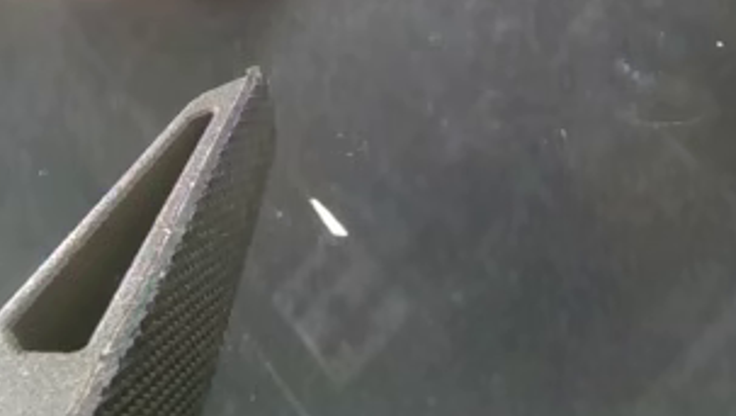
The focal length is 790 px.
depth difference (the spot at pixel (368, 263) farther than the spot at pixel (618, 6))	2.2 inches.
larger camera distance the spot at pixel (224, 18) or the spot at pixel (423, 370)	The spot at pixel (224, 18).
sensor-to-spot at pixel (132, 54) distance	15.6 inches.
closer: the spot at pixel (110, 395) or the spot at pixel (421, 81)	The spot at pixel (110, 395).
